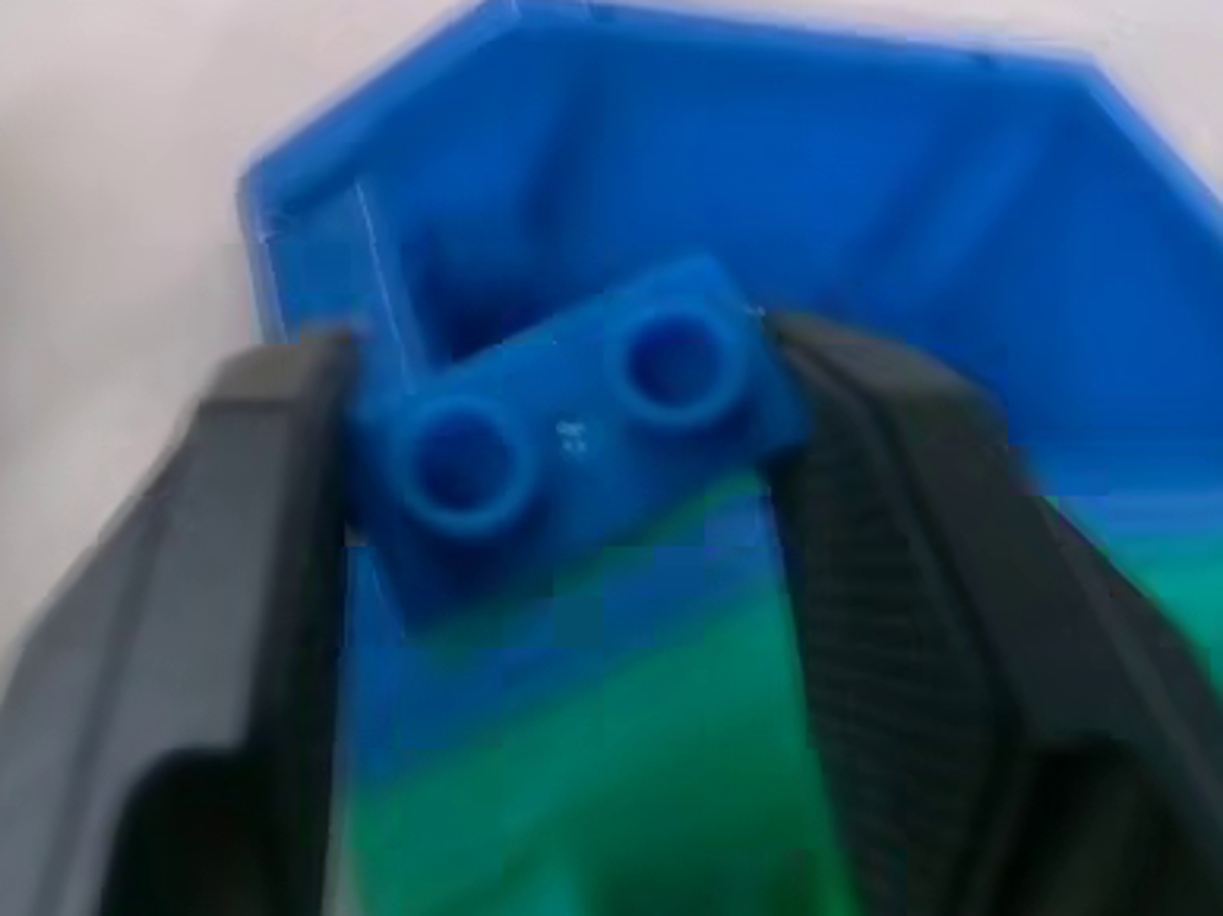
the carried blue block near <583, 427> span across = 1.6 centimetres.
longest extent of the carried blue block near <583, 427> = 3.1 centimetres.
